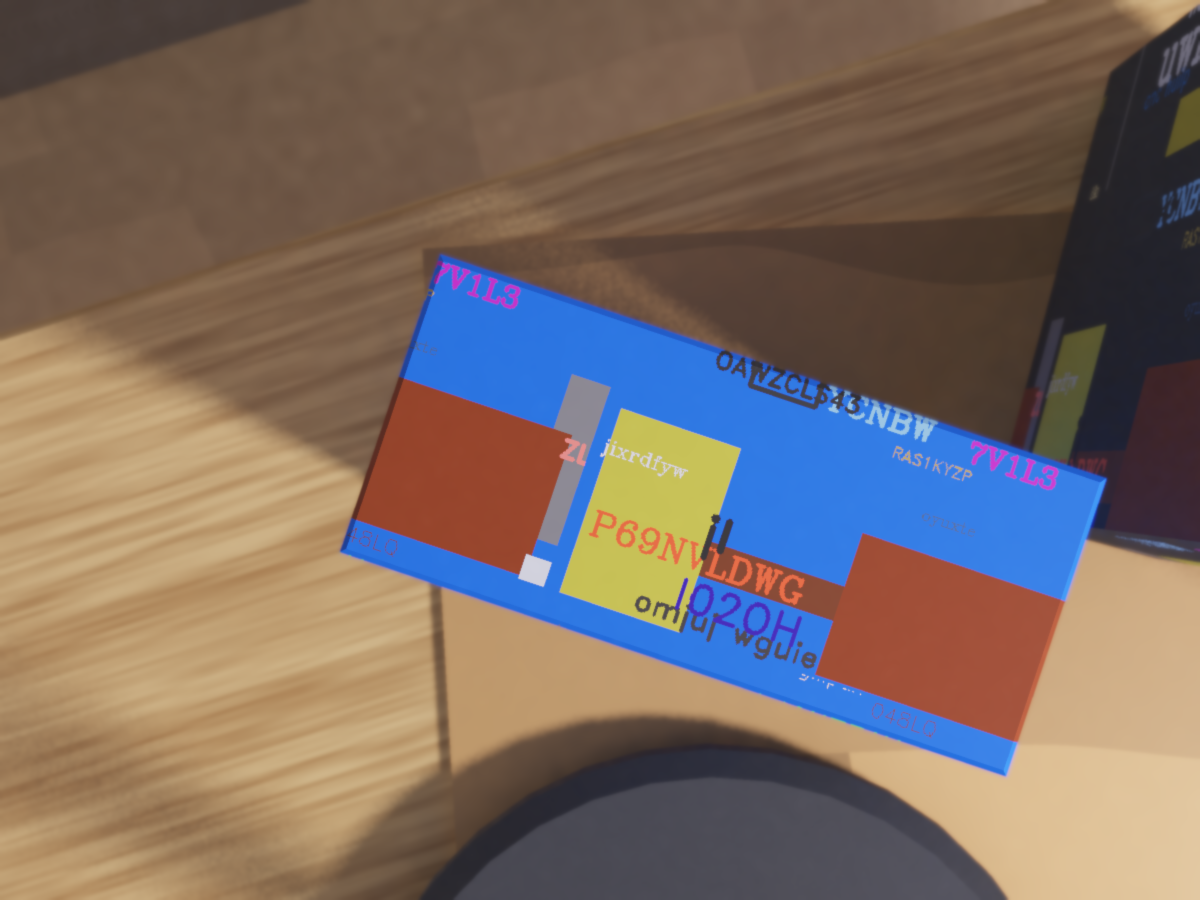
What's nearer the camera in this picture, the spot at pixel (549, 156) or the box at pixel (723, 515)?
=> the box at pixel (723, 515)
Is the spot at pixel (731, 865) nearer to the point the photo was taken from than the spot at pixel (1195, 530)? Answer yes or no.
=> no
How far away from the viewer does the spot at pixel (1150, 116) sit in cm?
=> approximately 35.7 cm
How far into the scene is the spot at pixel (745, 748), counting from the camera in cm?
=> approximately 39.5 cm
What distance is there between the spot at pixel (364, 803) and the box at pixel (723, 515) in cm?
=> approximately 19.0 cm
